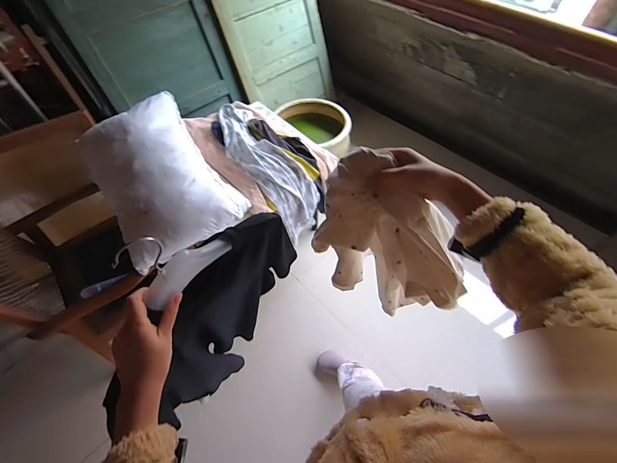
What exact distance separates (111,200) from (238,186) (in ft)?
1.497

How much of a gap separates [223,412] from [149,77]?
1.771 m

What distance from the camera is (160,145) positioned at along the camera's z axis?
44.22 inches

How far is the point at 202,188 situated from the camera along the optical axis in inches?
41.16

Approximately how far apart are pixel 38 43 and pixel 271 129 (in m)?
1.077

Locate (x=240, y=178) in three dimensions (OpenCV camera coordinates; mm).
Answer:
(-283, -220, 1287)

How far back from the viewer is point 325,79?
2.328m

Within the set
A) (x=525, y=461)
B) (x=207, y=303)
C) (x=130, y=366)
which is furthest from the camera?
(x=207, y=303)

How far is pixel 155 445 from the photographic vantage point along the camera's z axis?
34.4cm

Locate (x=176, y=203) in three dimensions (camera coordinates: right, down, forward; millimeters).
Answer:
(-444, -95, 1041)

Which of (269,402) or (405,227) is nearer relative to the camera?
(405,227)

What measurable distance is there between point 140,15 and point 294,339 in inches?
70.91

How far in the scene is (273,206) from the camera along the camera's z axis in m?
1.267

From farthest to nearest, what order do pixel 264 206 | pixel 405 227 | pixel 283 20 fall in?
1. pixel 283 20
2. pixel 264 206
3. pixel 405 227

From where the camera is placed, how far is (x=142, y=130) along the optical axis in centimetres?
114.8

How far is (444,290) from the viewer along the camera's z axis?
471mm

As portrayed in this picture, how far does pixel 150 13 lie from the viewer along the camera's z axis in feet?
5.010

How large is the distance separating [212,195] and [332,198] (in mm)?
631

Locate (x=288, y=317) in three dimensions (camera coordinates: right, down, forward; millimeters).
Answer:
(-107, 467, 1681)

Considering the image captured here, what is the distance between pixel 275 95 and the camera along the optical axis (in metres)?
2.126

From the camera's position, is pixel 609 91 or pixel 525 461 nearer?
pixel 525 461

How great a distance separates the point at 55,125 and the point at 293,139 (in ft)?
3.522

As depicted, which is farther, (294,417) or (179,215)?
(294,417)
